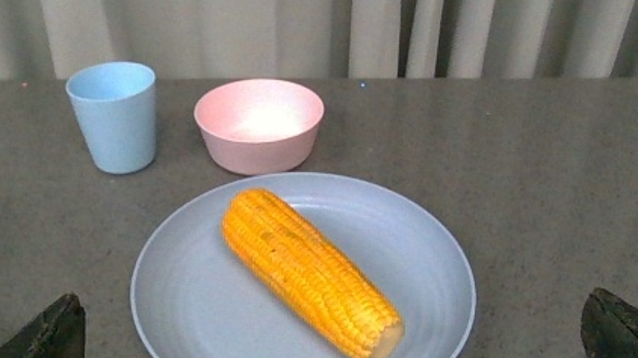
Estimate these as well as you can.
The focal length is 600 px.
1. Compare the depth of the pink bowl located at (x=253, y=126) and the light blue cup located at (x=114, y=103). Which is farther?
The pink bowl
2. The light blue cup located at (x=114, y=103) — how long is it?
4.0 in
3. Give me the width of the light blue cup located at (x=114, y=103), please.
2.6 in
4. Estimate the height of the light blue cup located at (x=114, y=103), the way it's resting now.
3.2 in
